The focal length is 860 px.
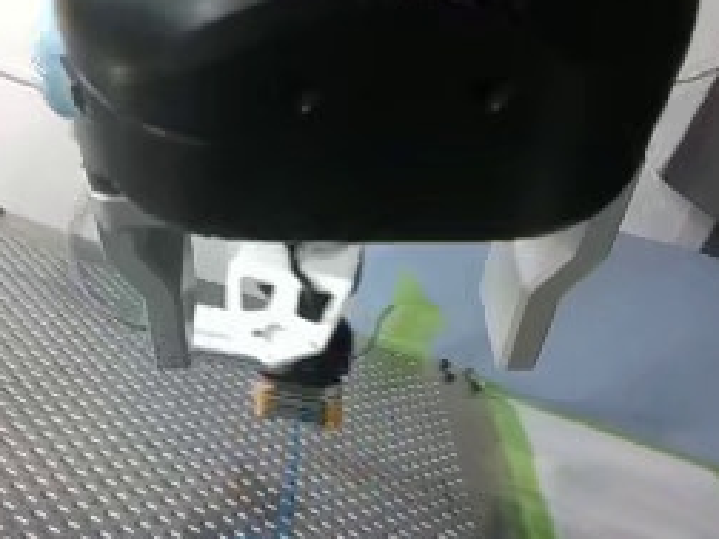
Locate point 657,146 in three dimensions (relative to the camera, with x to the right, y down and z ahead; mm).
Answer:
(505, -208, 1550)

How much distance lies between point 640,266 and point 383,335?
1.811 ft

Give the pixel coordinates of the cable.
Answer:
[286, 491]

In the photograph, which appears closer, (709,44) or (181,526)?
(181,526)

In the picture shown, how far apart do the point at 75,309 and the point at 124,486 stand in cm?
24.4

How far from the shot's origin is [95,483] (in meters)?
0.54

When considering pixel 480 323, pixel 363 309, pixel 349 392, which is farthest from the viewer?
pixel 480 323

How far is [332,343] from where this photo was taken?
1.962 feet

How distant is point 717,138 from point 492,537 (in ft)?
3.33

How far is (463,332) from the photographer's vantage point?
3.718ft

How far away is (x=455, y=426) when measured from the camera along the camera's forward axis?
82.6 centimetres

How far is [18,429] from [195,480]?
0.411 feet

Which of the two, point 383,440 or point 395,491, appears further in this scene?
point 383,440

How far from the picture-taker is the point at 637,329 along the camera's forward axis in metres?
1.20

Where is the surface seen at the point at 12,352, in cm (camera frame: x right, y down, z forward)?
(-26.8, 6.4, 64.8)

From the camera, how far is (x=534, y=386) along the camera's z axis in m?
1.05

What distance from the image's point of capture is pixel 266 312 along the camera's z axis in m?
0.50

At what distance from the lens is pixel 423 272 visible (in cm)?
121.8

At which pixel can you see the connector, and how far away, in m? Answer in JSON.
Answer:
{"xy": [301, 400], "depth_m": 0.635}
